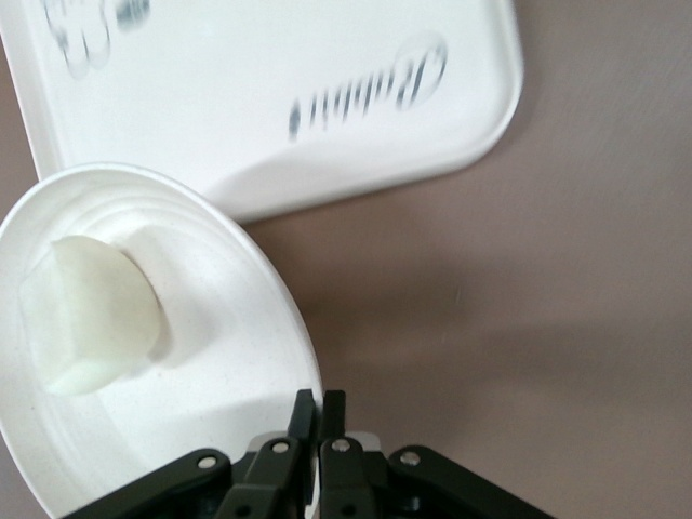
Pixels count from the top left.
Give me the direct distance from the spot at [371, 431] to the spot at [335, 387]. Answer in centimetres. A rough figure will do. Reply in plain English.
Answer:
A straight line from the spot at [371, 431] to the spot at [335, 387] would be 3 cm long.
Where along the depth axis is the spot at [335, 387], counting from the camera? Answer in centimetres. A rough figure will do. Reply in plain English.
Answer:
Measured from the camera, the spot at [335, 387] is 23 cm away.
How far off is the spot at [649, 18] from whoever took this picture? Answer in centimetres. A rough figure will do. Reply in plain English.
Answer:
The distance from the camera to the spot at [649, 18] is 17 cm.
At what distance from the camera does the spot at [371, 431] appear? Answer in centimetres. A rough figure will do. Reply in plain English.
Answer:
The picture puts the spot at [371, 431] at a depth of 23 cm.
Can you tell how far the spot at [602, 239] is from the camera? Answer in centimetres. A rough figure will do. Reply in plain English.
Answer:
Looking through the camera, the spot at [602, 239] is about 18 cm away.
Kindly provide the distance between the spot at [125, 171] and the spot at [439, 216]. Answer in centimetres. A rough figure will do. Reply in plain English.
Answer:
The segment joining the spot at [125, 171] and the spot at [439, 216] has a length of 14 cm.
